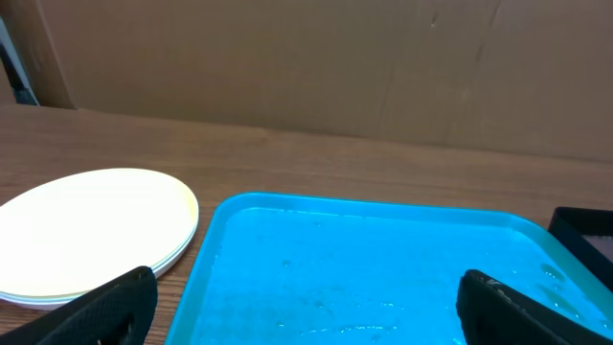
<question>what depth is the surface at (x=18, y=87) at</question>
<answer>0.616 m</answer>
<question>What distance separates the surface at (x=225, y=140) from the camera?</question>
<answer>0.550 m</answer>
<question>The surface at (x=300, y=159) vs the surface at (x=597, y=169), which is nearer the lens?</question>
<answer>The surface at (x=300, y=159)</answer>
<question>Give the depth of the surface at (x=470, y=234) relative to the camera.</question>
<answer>0.389 m</answer>
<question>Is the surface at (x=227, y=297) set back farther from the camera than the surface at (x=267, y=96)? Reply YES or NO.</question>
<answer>NO</answer>
